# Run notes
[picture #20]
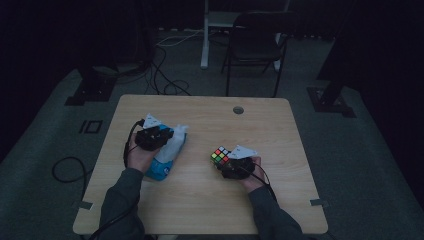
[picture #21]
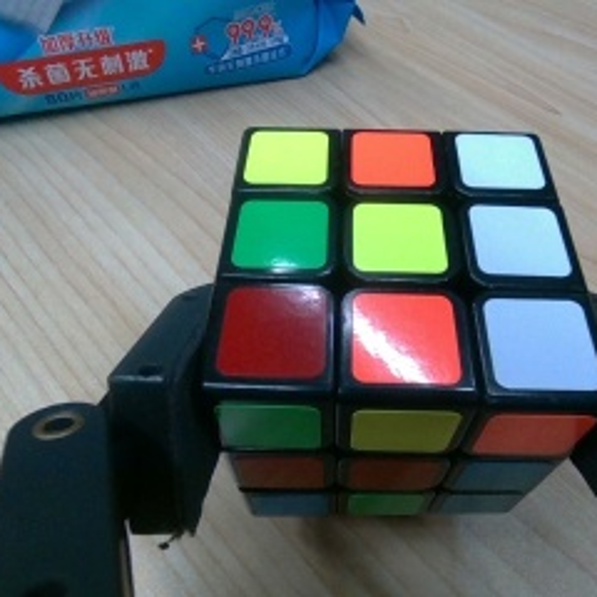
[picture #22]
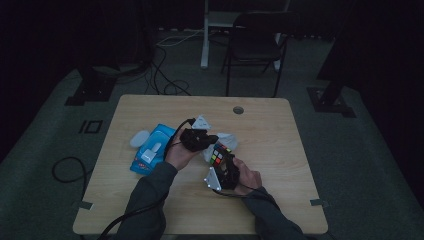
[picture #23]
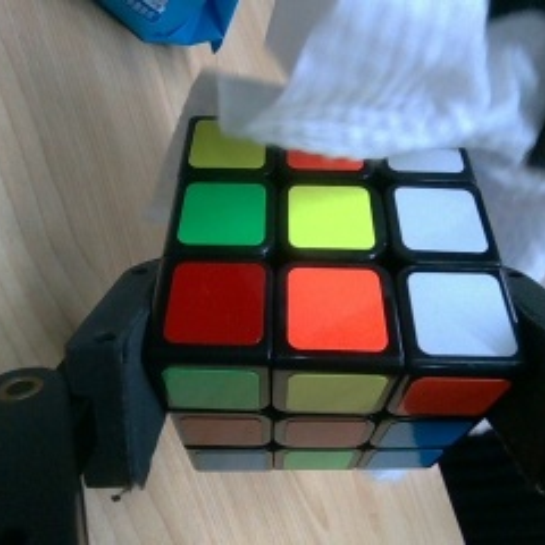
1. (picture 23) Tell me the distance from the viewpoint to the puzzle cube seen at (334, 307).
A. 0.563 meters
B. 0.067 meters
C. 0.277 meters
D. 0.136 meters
B
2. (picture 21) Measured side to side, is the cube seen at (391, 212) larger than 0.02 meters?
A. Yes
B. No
A
